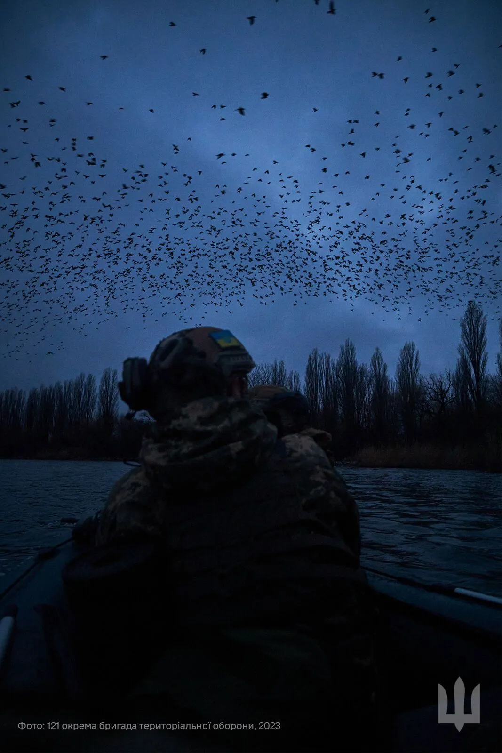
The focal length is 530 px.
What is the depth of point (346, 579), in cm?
104.1
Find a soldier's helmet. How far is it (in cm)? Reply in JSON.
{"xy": [184, 369], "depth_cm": 118.5}
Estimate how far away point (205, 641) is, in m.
1.02
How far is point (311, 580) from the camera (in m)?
1.02
